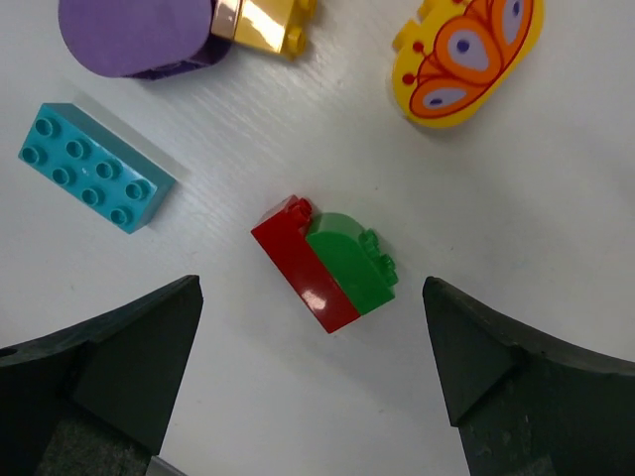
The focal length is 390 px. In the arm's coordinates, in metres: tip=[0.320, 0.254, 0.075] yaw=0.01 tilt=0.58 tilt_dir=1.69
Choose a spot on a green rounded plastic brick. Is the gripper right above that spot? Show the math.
Green rounded plastic brick: pixel (347, 248)
Going straight down, the gripper lands at: (318, 258)
Error right in the picture ≈ 0.013 m
Error up in the picture ≈ 0.005 m
Picture right, in the arm's axes = (cos(yaw), sin(yaw)) = (cos(0.01), sin(0.01)) = (1.000, 0.010)
Picture up, in the arm's axes = (-sin(yaw), cos(yaw)) = (-0.010, 1.000)
Move = error right * picture right + error up * picture up = 0.013 * (1.000, 0.010) + 0.005 * (-0.010, 1.000) = (0.013, 0.005) m
New position = tip + move = (0.320, 0.254) + (0.013, 0.005) = (0.333, 0.259) m
Distance to move = sqrt(0.013^2 + 0.005^2) = 0.014 m
Lined up (within 0.02 m)? 0.014 < 0.02, so yes
